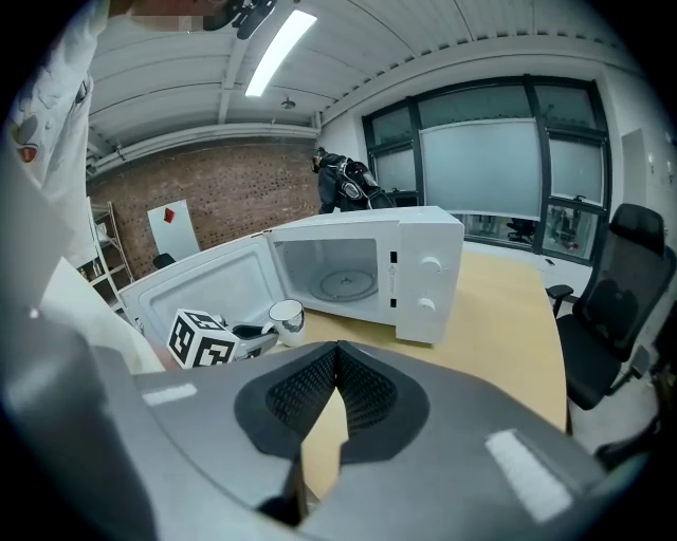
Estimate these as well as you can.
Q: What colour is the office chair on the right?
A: The office chair is black.
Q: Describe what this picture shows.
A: A wide-angle view over a gripper's jaws shows an open microwave and a mug on a table, with a cube bearing black-and-white markers held up nearby, in a room with a brick wall, large windows and an office chair.
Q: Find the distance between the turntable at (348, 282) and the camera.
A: Looks like 51.0cm.
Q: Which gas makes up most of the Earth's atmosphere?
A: Nitrogen
